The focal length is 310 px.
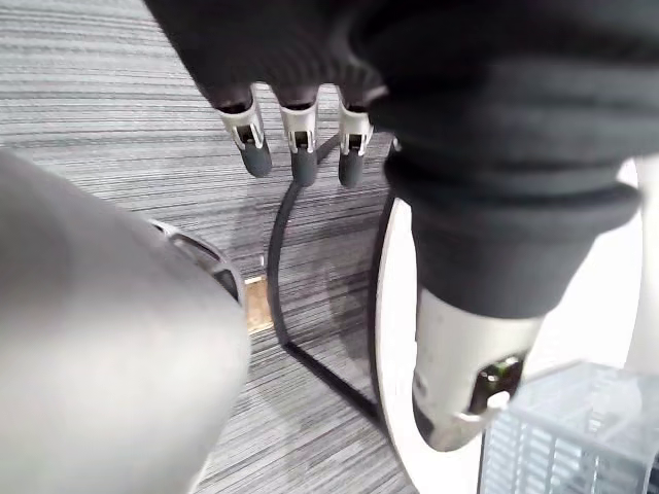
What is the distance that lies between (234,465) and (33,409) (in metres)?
0.684

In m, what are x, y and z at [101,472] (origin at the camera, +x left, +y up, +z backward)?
(0.071, -0.064, -0.092)

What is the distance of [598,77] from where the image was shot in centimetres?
4.2

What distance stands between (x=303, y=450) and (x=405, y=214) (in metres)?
0.641

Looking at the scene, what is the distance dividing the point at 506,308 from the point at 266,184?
0.559 m

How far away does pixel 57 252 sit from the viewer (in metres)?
0.102

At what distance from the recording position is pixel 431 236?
67mm

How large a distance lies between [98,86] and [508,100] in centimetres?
61.6

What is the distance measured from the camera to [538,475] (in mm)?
400

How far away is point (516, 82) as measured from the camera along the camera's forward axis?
44 mm

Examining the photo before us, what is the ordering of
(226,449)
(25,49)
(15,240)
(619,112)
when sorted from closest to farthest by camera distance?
1. (619,112)
2. (15,240)
3. (25,49)
4. (226,449)

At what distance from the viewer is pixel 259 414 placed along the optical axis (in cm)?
63.8

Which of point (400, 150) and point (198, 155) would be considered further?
point (198, 155)

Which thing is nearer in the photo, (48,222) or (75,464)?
(75,464)

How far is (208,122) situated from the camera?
1.744 feet

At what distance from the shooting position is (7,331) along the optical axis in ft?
0.261

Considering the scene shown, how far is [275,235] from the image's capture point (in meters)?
0.601

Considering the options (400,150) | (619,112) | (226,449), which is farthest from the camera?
(226,449)

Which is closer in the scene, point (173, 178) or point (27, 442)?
point (27, 442)

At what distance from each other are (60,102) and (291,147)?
50.2cm

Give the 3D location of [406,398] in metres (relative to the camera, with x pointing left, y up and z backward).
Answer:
(-0.079, -0.166, -0.363)

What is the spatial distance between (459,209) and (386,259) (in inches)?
9.89

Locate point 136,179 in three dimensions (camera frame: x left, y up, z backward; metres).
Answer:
(0.328, 0.125, -0.508)
